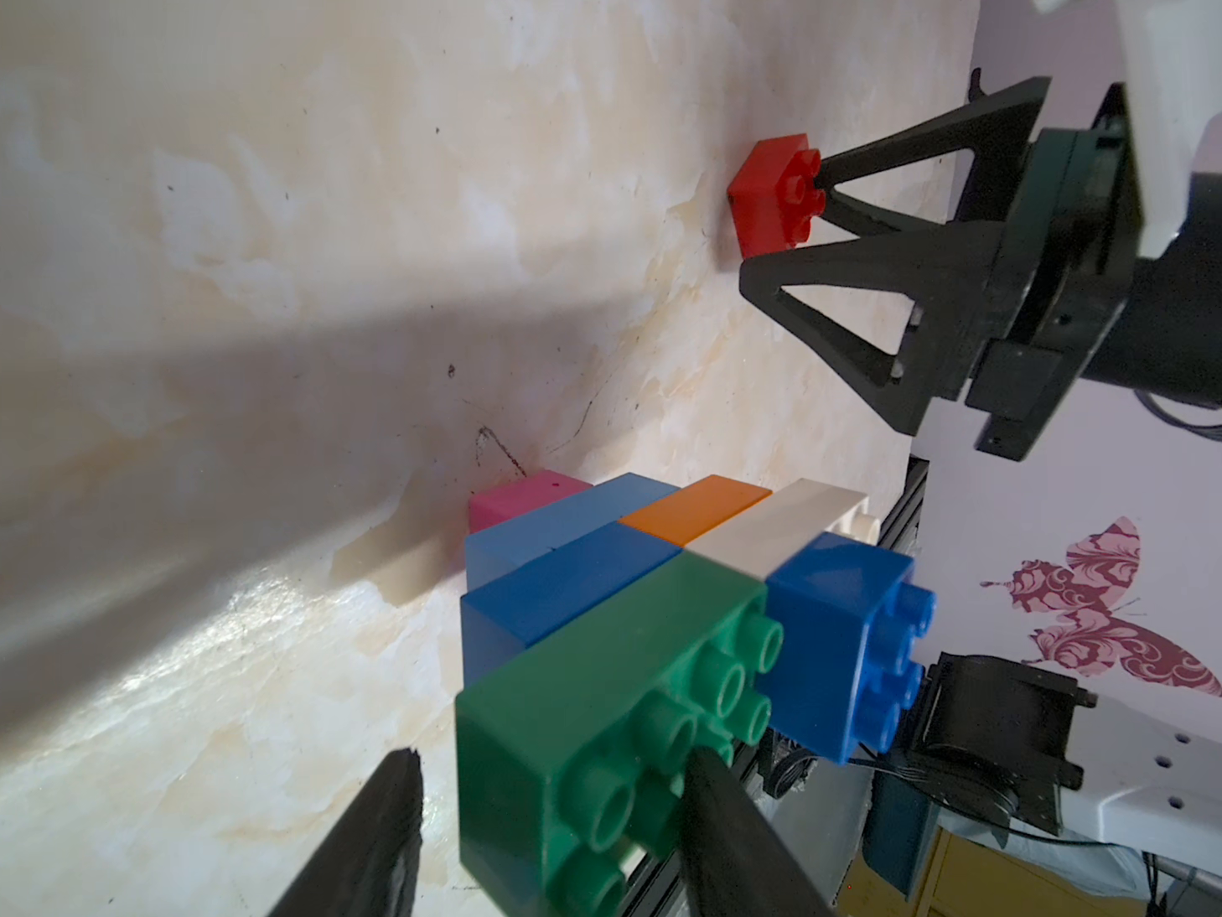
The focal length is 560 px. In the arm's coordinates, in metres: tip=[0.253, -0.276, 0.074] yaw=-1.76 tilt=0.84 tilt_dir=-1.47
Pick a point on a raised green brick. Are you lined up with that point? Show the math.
Raised green brick: at (604, 733)
Where the gripper would land if it went straight down: (543, 785)
Offset right in the picture: about -0.004 m
Offset up in the picture: about 0.021 m
Picture right, in the arm's axes = (cos(yaw), sin(yaw)) = (cos(-1.76), sin(-1.76)) = (-0.188, -0.982)
Picture up, in the arm's axes = (-sin(yaw), cos(yaw)) = (0.982, -0.188)
Move = offset right * picture right + offset up * picture up = -0.004 * (-0.188, -0.982) + 0.021 * (0.982, -0.188) = (0.021, 0.000) m
Goal = tip + move = (0.253, -0.276) + (0.021, 0.000) = (0.274, -0.276) m
Length of the move = sqrt(0.021^2 + 0.000^2) = 0.021 m
Lined up (within 0.02 m)? 0.021 >= 0.02, so no
